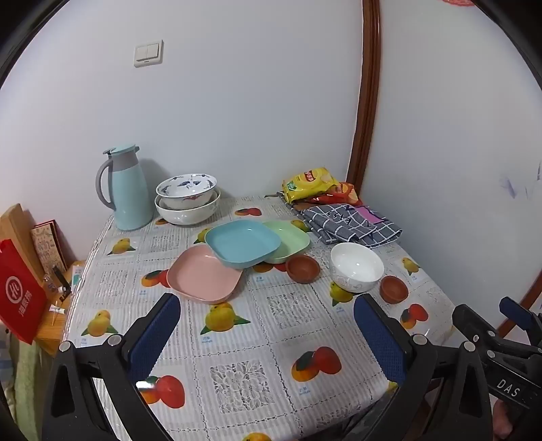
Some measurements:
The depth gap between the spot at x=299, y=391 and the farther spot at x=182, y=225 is 32 centimeters.
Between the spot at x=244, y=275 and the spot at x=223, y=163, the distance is 41 centimeters.
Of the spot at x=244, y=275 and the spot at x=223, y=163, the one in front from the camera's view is the spot at x=244, y=275.
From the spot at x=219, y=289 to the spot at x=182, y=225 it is 26 centimeters.
